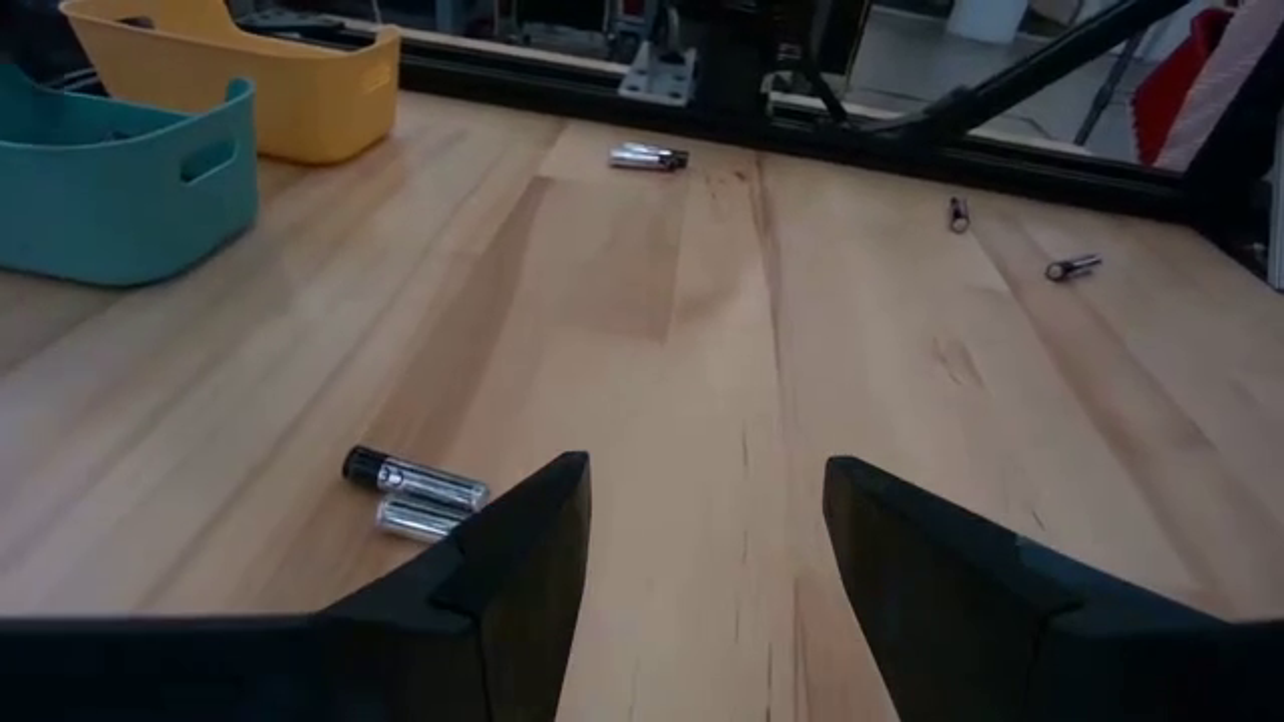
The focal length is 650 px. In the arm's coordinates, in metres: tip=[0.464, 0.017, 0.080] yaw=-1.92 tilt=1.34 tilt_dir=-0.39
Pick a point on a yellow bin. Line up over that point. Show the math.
Yellow bin: at (167, 47)
Where the gripper would land: (640, 720)
Gap right in the image ≈ -0.250 m
Gap up in the image ≈ 0.273 m
Image right, in the arm's axes = (cos(yaw), sin(yaw)) = (cos(-1.92), sin(-1.92)) = (-0.342, -0.940)
Image up, in the arm's axes = (-sin(yaw), cos(yaw)) = (0.940, -0.342)
Move = gap right · image right + gap up · image up = -0.250 · (-0.342, -0.940) + 0.273 · (0.940, -0.342) = (0.342, 0.142) m
Goal = tip + move = (0.464, 0.017) + (0.342, 0.142) = (0.806, 0.159) m
Distance to move = √(0.342² + 0.142²) = 0.370 m
Lined up already (within 0.02 m)? 0.370 ≥ 0.02, so no
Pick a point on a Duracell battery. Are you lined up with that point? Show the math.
Duracell battery: at (382, 472)
Where the gripper would land: (640, 720)
Gap right in the image ≈ -0.078 m
Gap up in the image ≈ 0.060 m
Image right, in the arm's axes = (cos(yaw), sin(yaw)) = (cos(-1.92), sin(-1.92)) = (-0.342, -0.940)
Image up, in the arm's axes = (-sin(yaw), cos(yaw)) = (0.940, -0.342)
Move = gap right · image right + gap up · image up = -0.078 · (-0.342, -0.940) + 0.060 · (0.940, -0.342) = (0.083, 0.053) m
Goal = tip + move = (0.464, 0.017) + (0.083, 0.053) = (0.547, 0.070) m
Distance to move = √(0.083² + 0.053²) = 0.098 m
Lined up (within 0.02 m)? 0.098 ≥ 0.02, so no
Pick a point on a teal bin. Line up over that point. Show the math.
Teal bin: at (127, 177)
Where the gripper would land: (640, 720)
Gap right in the image ≈ -0.189 m
Gap up in the image ≈ 0.141 m
Image right, in the arm's axes = (cos(yaw), sin(yaw)) = (cos(-1.92), sin(-1.92)) = (-0.342, -0.940)
Image up, in the arm's axes = (-sin(yaw), cos(yaw)) = (0.940, -0.342)
Move = gap right · image right + gap up · image up = -0.189 · (-0.342, -0.940) + 0.141 · (0.940, -0.342) = (0.197, 0.129) m
Goal = tip + move = (0.464, 0.017) + (0.197, 0.129) = (0.661, 0.146) m
Distance to move = √(0.197² + 0.129²) = 0.235 m
Lined up already (within 0.02 m)? 0.235 ≥ 0.02, so no
